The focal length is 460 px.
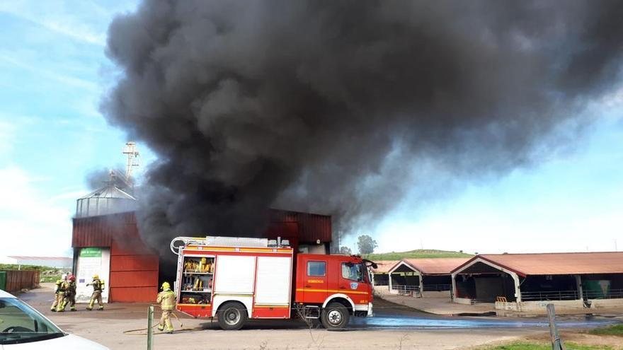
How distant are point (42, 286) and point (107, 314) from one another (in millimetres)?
29353

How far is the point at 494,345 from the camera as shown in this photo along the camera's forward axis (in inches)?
350

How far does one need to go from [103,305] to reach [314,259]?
11882 mm

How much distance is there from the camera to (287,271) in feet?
42.0

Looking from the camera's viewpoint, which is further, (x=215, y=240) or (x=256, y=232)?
(x=256, y=232)

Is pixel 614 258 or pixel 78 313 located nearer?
pixel 78 313

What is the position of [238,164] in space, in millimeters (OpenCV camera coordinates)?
(-2842, -416, 17969)

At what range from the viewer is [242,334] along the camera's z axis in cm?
1123

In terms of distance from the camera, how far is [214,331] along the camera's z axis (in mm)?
12109

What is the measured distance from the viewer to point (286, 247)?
13.1m

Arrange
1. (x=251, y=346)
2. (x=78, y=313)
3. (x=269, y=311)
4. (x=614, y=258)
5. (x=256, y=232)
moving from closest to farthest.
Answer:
(x=251, y=346) < (x=269, y=311) < (x=78, y=313) < (x=256, y=232) < (x=614, y=258)

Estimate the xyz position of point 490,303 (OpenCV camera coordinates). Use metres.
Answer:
(11.42, 8.20, 29.19)

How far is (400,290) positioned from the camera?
41.4 m

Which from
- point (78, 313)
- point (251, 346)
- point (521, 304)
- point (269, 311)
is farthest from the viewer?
point (521, 304)

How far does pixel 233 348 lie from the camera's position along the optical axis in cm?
913

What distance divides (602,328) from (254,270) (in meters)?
9.30

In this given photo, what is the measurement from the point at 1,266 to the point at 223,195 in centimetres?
4298

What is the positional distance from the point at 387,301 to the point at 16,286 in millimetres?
23793

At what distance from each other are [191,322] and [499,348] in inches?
378

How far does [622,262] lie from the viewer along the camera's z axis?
29.6m

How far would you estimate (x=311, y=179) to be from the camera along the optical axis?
21.7 meters

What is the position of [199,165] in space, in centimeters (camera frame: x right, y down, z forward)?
(-469, -39, 1928)

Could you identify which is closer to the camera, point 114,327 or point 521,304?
point 114,327
